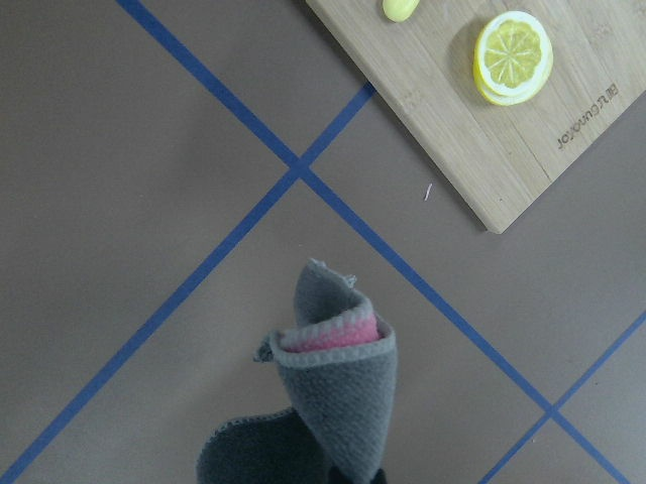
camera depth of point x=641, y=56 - 394 mm
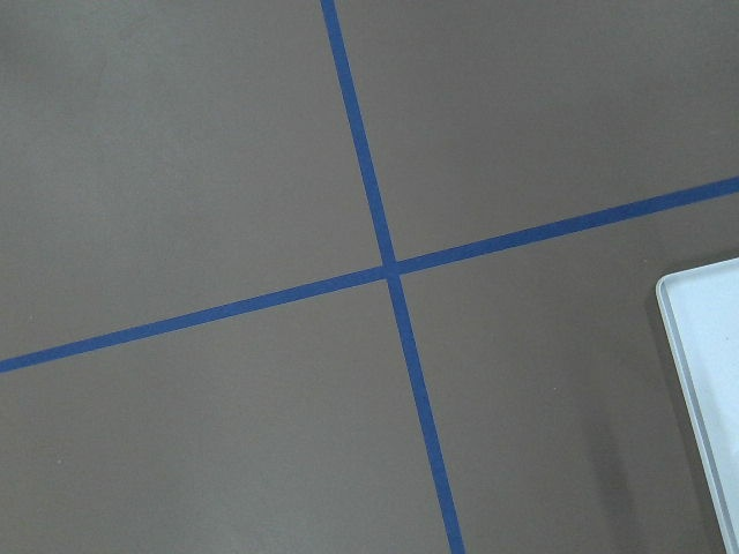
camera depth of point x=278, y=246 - 408 mm
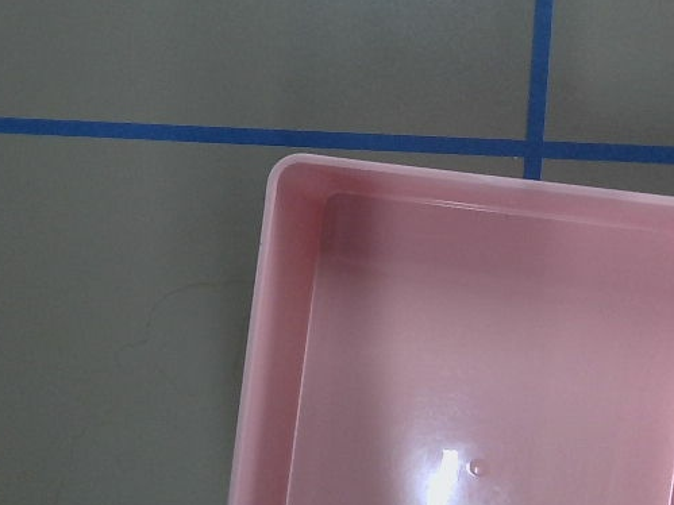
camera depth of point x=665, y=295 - 357 mm
